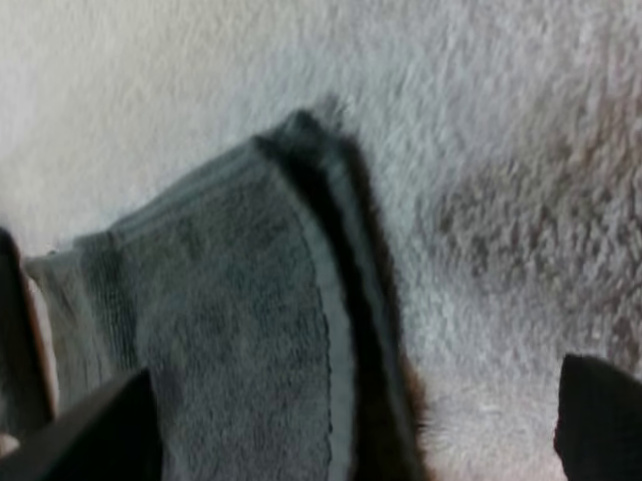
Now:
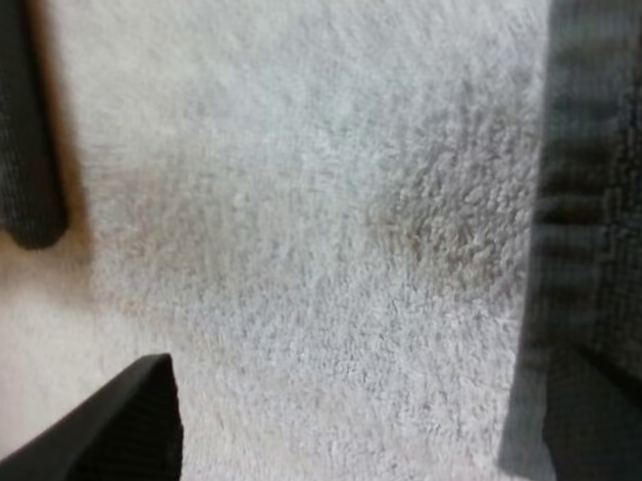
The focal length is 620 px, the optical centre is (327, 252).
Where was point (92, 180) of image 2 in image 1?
[52, 380]
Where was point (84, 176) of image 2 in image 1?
[49, 378]
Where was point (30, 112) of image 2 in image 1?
[15, 344]
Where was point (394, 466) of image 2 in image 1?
out of view
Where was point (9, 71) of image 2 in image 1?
[1, 323]
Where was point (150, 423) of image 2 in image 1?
on the gripper
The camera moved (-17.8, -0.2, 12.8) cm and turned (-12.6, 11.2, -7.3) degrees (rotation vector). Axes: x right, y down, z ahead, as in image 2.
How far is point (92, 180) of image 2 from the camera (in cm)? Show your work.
In image 1: (52, 380)
Lens distortion: small
With the camera's turn undone = (52, 380) rotated by (12.6, -11.2, 7.3) degrees = (-110, 201)
Disparity in x = -110 − 92 = -202 px
Pixels from centre = -110 − 327 = -437 px
Depth = (focal length × move right − pixels from centre × move ahead) ÷ disparity = (620 × (-17.8) − (-437) × 12.8) ÷ (-202) = (-11036 − (-5593.6)) ÷ (-202) = -5442.4 ÷ (-202) = 26.9 cm
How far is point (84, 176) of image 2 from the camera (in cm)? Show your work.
In image 1: (49, 378)
Lens distortion: small
With the camera's turn undone = (49, 378) rotated by (12.6, -11.2, 7.3) degrees = (-114, 198)
Disparity in x = -114 − 84 = -198 px
Pixels from centre = -114 − 327 = -441 px
Depth = (focal length × move right − pixels from centre × move ahead) ÷ disparity = (620 × (-17.8) − (-441) × 12.8) ÷ (-198) = (-11036 − (-5644.8)) ÷ (-198) = -5391.2 ÷ (-198) = 27.2 cm
